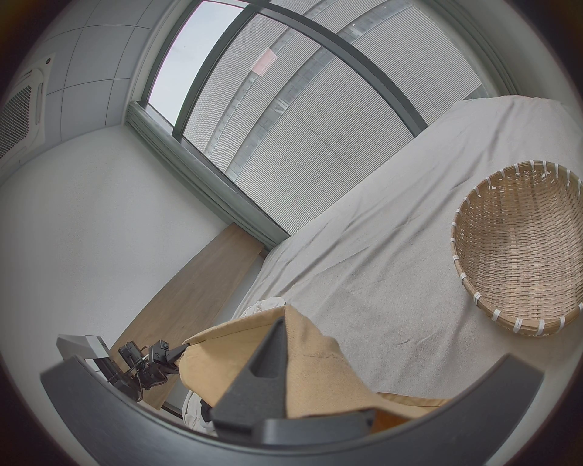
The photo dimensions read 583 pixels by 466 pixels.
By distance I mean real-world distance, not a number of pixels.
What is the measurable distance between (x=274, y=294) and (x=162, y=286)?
0.77m

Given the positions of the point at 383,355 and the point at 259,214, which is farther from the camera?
the point at 259,214

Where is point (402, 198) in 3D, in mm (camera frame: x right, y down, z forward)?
(394, -123, 473)

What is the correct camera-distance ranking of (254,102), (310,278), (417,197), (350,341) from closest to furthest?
(350,341) → (417,197) → (310,278) → (254,102)

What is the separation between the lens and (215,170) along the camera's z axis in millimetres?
1381

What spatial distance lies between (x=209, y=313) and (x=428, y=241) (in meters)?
1.15

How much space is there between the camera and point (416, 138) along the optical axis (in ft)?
2.26

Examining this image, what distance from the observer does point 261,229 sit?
142.1 cm

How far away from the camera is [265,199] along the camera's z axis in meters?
1.41

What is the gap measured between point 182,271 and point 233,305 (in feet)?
1.41

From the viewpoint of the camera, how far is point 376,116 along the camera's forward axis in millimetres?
850

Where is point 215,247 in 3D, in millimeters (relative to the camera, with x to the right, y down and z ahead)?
(-607, 113, 1207)

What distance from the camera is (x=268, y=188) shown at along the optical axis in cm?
135.4

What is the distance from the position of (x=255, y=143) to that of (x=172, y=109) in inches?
46.68

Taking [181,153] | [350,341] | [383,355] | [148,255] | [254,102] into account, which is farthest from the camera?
[181,153]

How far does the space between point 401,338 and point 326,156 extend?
1.17m

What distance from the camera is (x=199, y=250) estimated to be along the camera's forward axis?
46.18 inches

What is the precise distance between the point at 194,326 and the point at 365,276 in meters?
0.99

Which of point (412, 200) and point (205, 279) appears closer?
point (412, 200)

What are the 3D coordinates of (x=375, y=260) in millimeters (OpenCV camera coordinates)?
(232, 74, 395)

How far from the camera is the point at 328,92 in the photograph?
2.803ft

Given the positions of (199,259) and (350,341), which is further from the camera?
(199,259)

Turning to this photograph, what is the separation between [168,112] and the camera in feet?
3.94
